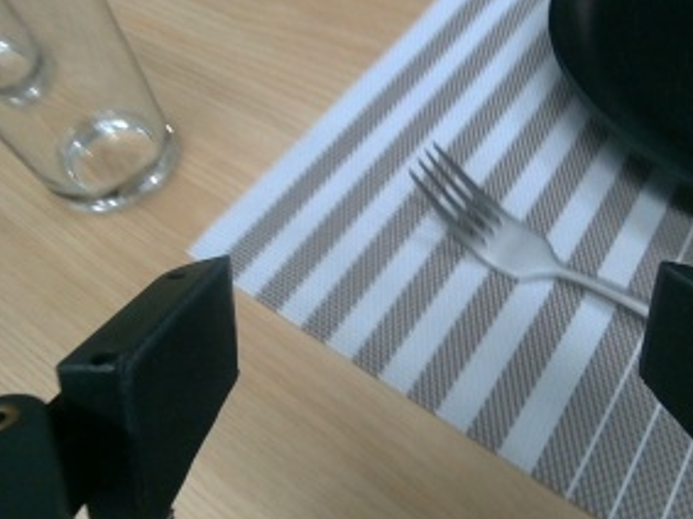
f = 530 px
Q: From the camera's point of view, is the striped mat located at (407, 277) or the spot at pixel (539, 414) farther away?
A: The farther one is the striped mat located at (407, 277).
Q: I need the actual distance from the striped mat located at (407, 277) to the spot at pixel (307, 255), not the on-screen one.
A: Somewhere around 41 millimeters.
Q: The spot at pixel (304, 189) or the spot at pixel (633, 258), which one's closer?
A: The spot at pixel (633, 258), by the look of it.
